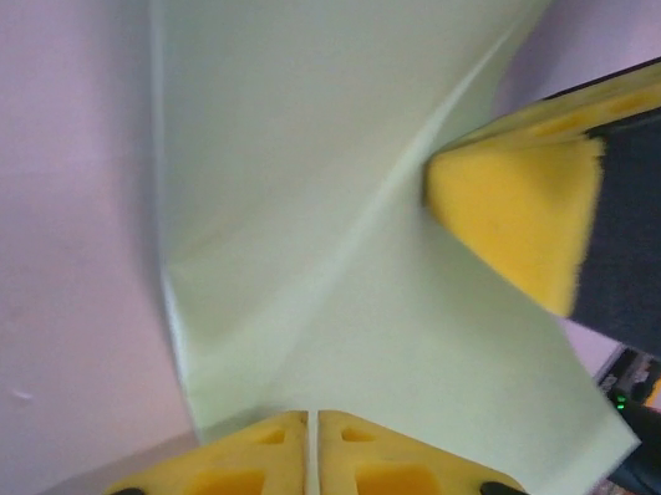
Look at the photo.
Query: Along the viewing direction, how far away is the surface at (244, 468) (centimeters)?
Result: 7.0 centimetres
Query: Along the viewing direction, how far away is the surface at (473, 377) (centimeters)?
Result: 17.7 centimetres
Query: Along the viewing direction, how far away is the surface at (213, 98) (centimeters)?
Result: 7.0 centimetres
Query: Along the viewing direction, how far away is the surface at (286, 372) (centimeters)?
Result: 10.1 centimetres
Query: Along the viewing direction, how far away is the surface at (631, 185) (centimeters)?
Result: 8.4 centimetres
